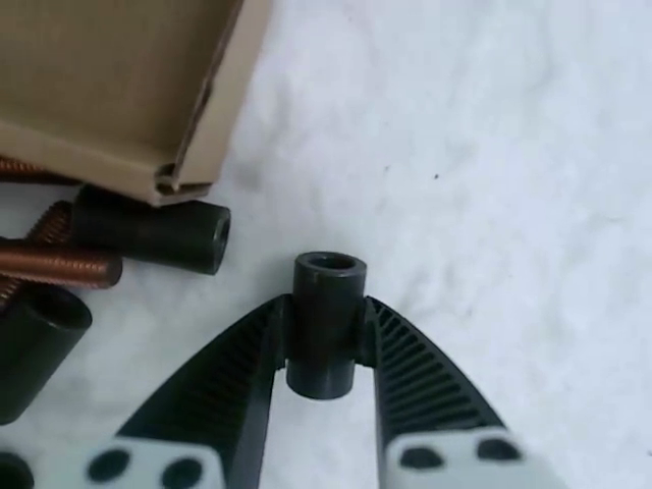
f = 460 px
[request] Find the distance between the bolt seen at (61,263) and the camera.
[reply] 10.7cm.
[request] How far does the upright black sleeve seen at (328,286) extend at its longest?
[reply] 3.8cm.
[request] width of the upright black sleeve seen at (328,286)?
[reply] 1.7cm.
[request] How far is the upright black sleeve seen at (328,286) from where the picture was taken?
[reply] 11.1cm.
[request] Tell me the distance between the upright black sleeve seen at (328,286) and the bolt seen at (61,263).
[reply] 6.2cm.
